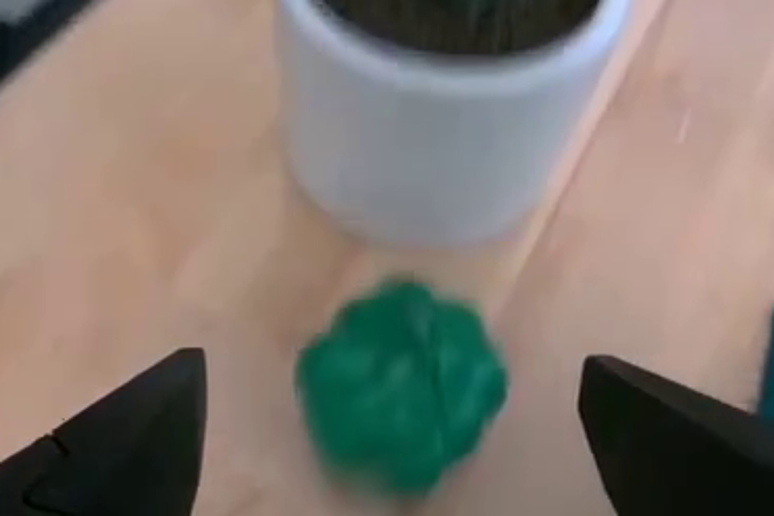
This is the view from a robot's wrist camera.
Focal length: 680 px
### Relative move from jaws to the dark green pepper? Answer in a sentence.
To land the fingertips on the dark green pepper, translate the gripper 0.005 m to the right, 0.018 m down and 0.029 m forward.

